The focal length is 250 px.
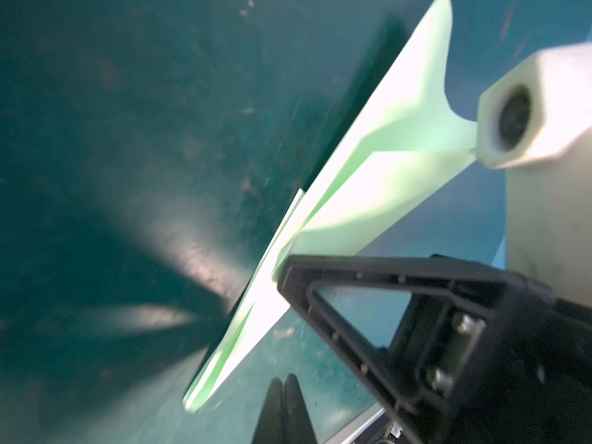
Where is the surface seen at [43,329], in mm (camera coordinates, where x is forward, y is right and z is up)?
(61, -68, -27)

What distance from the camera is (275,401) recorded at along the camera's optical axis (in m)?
0.07

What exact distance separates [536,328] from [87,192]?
133mm

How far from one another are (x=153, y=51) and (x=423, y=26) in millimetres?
113

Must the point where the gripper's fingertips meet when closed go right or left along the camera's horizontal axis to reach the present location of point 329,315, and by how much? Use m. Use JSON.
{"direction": "right", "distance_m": 0.019}

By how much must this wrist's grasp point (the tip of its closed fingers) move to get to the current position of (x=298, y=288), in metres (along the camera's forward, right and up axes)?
(0.014, 0.006, 0.028)

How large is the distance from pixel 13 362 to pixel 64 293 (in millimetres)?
20

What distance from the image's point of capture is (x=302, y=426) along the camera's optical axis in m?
0.07

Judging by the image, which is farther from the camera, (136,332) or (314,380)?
(314,380)

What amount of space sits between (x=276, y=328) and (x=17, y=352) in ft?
0.30

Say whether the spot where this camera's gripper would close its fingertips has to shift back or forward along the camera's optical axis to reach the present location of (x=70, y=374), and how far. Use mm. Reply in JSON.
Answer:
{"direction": "back", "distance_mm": 23}

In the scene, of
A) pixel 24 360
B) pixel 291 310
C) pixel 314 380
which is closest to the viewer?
pixel 24 360

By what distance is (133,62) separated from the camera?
0.06 meters

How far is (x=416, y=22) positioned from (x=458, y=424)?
0.15 m

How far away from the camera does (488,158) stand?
0.10m

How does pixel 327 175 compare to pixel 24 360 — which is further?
pixel 327 175

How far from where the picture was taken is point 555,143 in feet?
0.27

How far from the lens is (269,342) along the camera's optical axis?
0.12m

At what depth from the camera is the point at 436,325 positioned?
88 mm

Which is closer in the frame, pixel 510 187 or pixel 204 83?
pixel 204 83

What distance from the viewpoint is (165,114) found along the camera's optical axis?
0.07m

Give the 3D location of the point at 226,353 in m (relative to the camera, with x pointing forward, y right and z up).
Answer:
(0.105, -0.031, -0.054)

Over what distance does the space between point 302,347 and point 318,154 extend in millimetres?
102

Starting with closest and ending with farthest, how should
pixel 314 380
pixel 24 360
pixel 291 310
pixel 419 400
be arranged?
pixel 24 360, pixel 419 400, pixel 291 310, pixel 314 380

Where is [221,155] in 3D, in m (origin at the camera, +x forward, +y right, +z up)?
(0.081, -0.025, 0.020)

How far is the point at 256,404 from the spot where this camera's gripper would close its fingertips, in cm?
5.8

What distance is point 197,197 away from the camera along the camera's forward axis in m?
0.08
